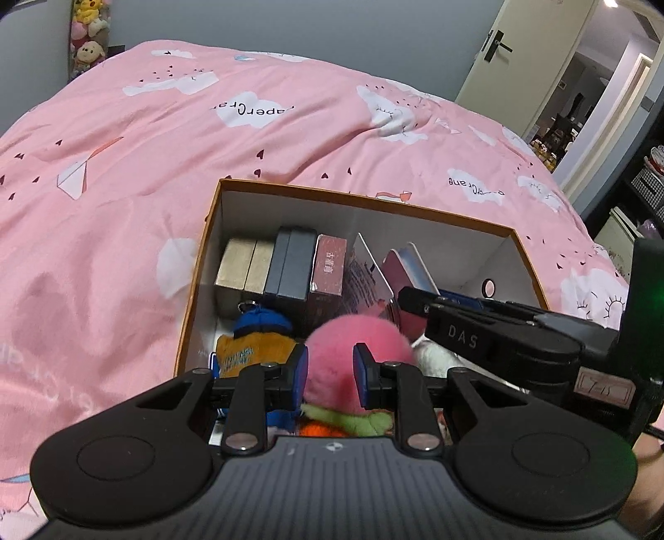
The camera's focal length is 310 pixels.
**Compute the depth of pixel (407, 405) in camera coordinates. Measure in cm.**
7.6cm

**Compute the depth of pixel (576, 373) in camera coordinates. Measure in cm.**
10.6cm

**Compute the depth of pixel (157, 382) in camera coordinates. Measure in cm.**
20.9cm

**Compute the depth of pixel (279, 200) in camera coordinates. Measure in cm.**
25.3cm

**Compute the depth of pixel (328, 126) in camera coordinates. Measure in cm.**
49.7cm

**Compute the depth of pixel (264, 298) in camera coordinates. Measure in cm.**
24.1cm

